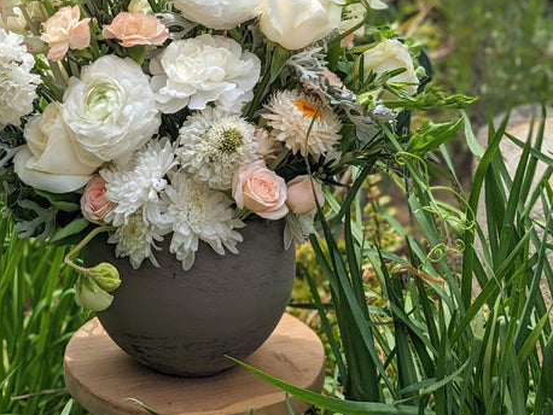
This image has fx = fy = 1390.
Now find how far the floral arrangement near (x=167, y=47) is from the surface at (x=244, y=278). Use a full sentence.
Taking depth into account, the surface at (x=244, y=278) and the floral arrangement near (x=167, y=47) are 7.1 inches apart.
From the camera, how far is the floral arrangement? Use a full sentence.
The camera is separated from the floral arrangement by 40.1 inches.
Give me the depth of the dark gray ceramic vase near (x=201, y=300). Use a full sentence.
Measured from the camera, the dark gray ceramic vase near (x=201, y=300) is 39.9 inches away.
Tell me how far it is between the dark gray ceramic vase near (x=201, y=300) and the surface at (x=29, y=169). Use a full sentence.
The direct distance between the dark gray ceramic vase near (x=201, y=300) and the surface at (x=29, y=169) works out to 6.2 inches.
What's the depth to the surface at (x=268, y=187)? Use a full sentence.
Along the camera's viewing axis, the surface at (x=268, y=187) is 39.0 inches out.
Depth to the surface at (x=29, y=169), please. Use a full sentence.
In this image, the depth of the surface at (x=29, y=169) is roughly 39.4 inches.
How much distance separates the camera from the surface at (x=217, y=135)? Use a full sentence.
The estimated depth of the surface at (x=217, y=135) from the camera is 38.7 inches.
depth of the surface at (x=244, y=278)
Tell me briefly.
The depth of the surface at (x=244, y=278) is 40.2 inches.
